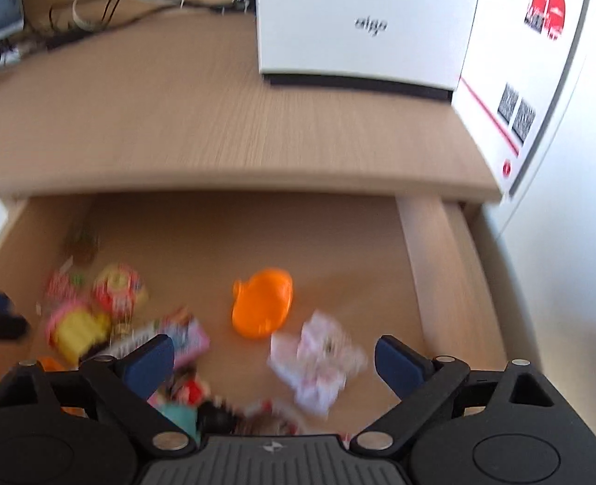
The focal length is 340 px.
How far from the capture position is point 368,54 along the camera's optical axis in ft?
0.887

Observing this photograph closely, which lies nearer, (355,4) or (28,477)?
(28,477)

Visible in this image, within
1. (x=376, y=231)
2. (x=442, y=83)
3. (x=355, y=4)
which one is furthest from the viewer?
(x=376, y=231)

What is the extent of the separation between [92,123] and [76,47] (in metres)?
0.432

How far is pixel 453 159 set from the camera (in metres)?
0.248

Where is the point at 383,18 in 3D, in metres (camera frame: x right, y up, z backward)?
(0.076, 0.192, -0.245)

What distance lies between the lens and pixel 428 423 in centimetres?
6.3

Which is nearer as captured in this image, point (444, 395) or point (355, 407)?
point (444, 395)

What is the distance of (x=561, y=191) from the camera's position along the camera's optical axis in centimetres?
19.1

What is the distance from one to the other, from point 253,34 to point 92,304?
1.410 feet

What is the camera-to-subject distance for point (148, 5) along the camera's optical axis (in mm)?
549

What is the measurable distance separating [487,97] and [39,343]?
1.643 ft

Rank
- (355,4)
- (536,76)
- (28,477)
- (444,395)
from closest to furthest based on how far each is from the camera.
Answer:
(28,477) → (444,395) → (536,76) → (355,4)

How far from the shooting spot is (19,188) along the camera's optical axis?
0.223 meters

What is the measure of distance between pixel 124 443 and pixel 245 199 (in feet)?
1.112

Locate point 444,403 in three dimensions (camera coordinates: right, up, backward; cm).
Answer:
(3.5, -3.6, -6.8)

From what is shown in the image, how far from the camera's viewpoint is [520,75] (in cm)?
22.4

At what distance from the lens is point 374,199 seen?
38.6 cm

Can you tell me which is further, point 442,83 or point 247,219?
point 247,219

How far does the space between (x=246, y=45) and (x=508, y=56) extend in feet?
1.071

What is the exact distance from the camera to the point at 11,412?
0.046 m

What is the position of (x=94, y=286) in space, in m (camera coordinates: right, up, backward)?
(-0.198, -0.041, -0.292)

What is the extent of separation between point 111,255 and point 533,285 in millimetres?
393
